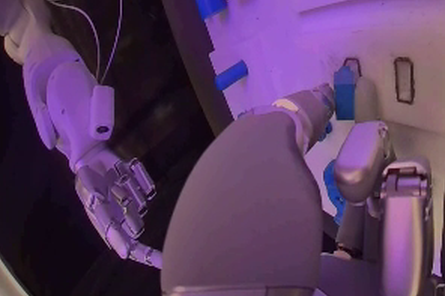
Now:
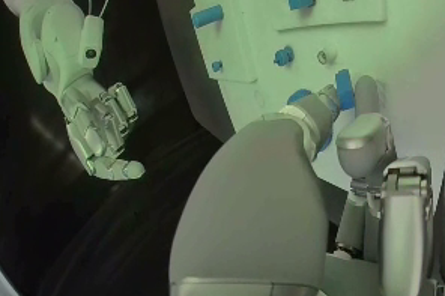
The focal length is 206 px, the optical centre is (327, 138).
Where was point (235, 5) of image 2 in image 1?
[260, 61]
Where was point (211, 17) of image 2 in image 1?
[235, 76]
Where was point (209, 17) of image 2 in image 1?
[233, 76]
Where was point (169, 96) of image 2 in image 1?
[188, 112]
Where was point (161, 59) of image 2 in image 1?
[179, 76]
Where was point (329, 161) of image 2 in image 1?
hidden
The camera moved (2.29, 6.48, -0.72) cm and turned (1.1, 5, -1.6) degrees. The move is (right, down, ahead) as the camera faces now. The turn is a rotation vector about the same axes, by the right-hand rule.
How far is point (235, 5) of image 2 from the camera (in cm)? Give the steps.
Match in image 1: (260, 61)
Lens distortion: too large to triangulate
Depth ≈ 21.3 cm
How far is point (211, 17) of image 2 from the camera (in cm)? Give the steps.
Match in image 1: (235, 76)
Lens distortion: too large to triangulate
Depth ≈ 21.3 cm
